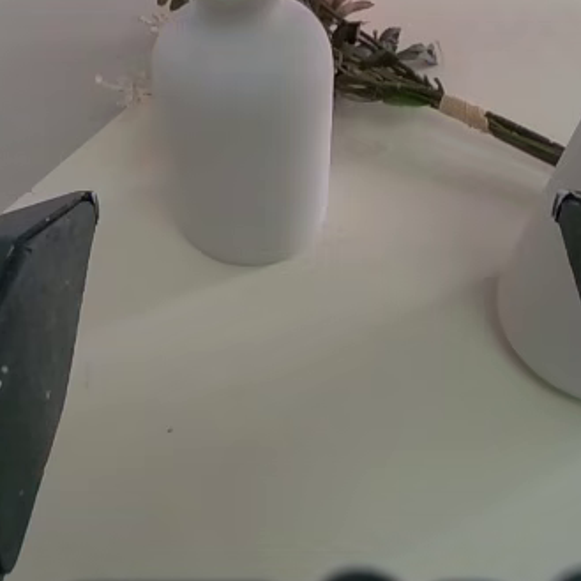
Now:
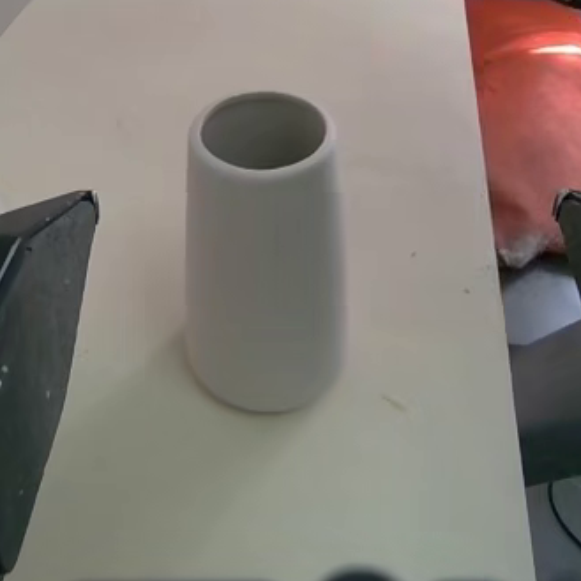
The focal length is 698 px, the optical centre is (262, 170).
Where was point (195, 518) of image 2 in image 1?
[473, 478]
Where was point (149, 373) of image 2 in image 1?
[447, 308]
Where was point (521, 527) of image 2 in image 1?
out of view
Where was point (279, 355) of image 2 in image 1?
out of view
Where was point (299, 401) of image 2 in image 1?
out of view
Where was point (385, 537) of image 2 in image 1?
out of view
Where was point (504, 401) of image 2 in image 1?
out of view
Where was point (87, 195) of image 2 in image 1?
on the gripper
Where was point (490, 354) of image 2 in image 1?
out of view
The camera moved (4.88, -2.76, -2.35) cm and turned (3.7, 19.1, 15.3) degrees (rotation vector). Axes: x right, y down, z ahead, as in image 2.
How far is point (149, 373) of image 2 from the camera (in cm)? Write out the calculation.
In image 1: (447, 308)
Lens distortion: small
Without the rotation = (447, 308) rotated by (-3.7, -19.1, -15.3) degrees = (248, 327)
Shift in x = 248 - 149 = 99 px
Pixels from centre = 248 - 262 = -14 px
Depth = (focal length · move right - pixels from centre · move ahead) / shift = (698 · 4.88 - (-14) · (-2.35)) / 99 = (3406.24 - 32.9) / 99 = 3373.34 / 99 = 34.1 cm
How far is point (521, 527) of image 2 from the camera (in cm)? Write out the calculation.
In image 1: out of view, so can't triangulate
Depth ≈ 27.6 cm
